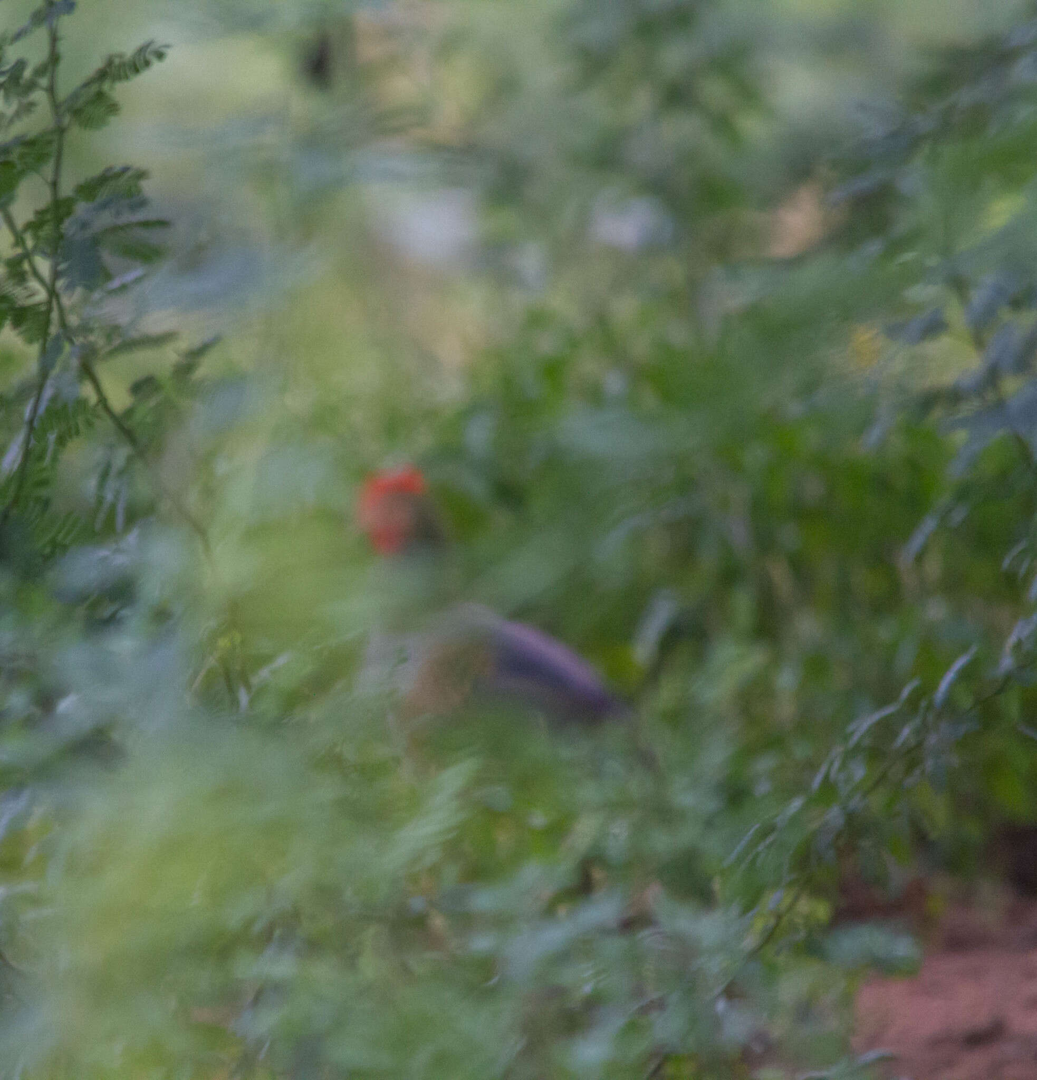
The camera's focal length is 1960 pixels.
(1) Looking at this photo, what's the depth of the thin stem seen at (143, 458) in metres? Just the number.
Solution: 1.149
(2) What is the depth value of the leaf seen at (141, 344) in metres? Just the number.
Solution: 1.145
(3) Next: the point at (0, 680) or the point at (150, 860), which is closer to the camera?
Solution: point at (150, 860)
(4) Is the point at (708, 390) more distant from the camera than 0.53 metres? True or false?
Solution: true
(5) Depth to the point at (666, 852), please. I need it in metres. Just the number.
Solution: 1.314
